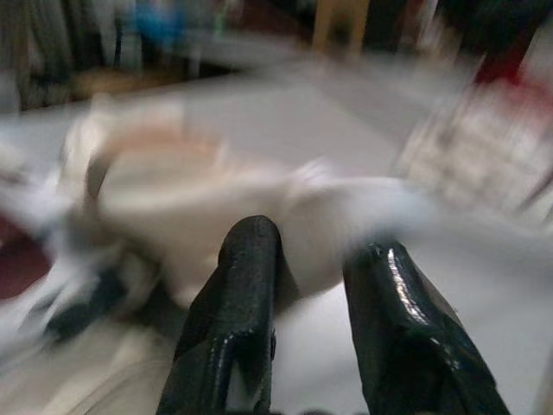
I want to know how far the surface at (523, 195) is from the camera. 42.2 cm
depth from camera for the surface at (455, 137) 55.7 cm
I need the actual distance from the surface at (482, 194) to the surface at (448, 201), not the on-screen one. 4.9 cm
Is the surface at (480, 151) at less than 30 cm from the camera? no
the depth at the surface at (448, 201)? 40.8 cm
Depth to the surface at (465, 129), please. 57.2 cm
